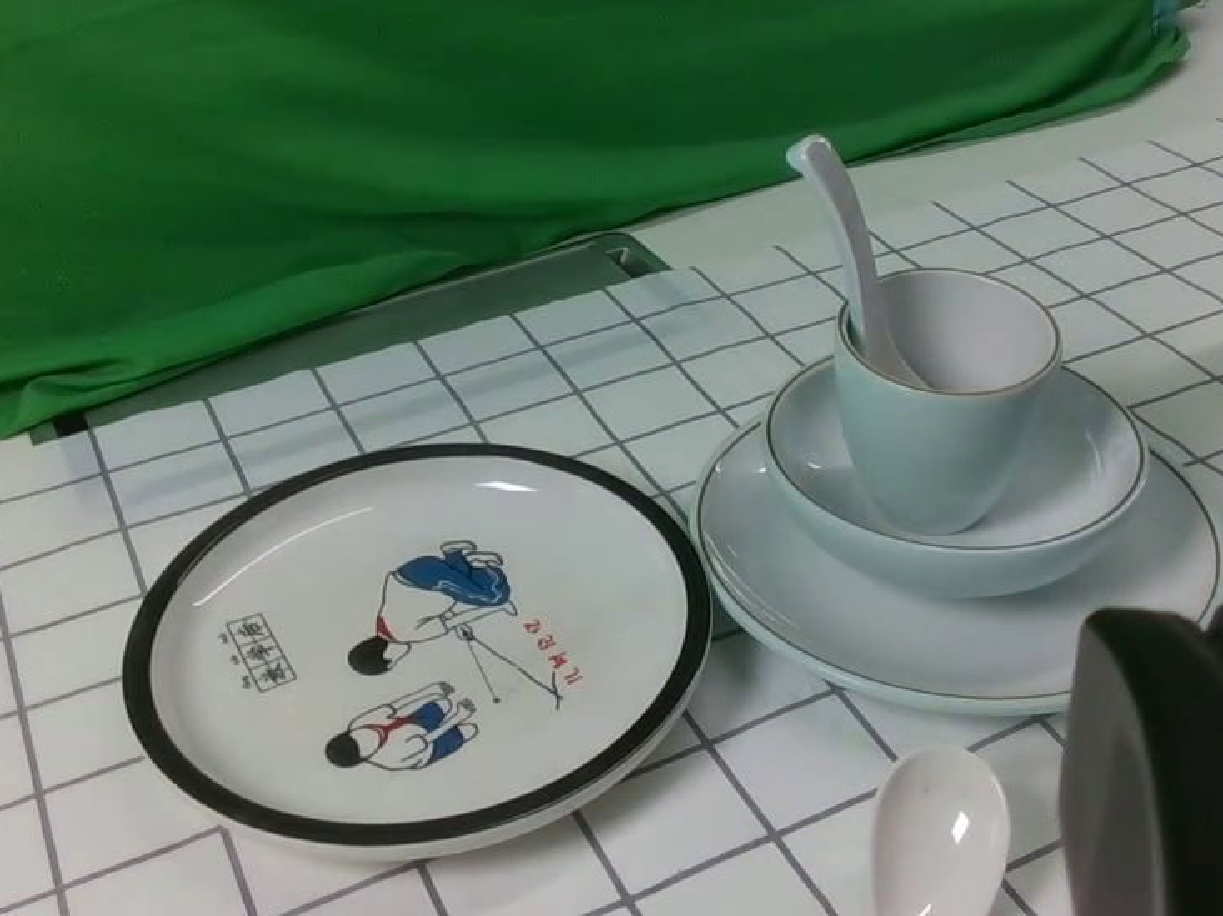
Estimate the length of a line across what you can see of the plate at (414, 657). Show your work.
True size ≈ 18.5 cm
Edges: (135, 733), (699, 572)
Size in pixels = √((699 − 135)² + (733 − 572)²) = 587 px
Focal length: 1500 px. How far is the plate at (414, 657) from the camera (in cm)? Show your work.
Depth = focal length × true size / size in pixels = 1500 × 18.5 / 587 = 47.3 cm
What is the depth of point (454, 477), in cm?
56.8
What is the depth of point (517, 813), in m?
0.422
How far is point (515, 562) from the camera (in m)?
0.538
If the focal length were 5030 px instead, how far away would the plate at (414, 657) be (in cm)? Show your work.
Depth = focal length × true size / size in pixels = 5030 × 18.5 / 587 = 158.5 cm
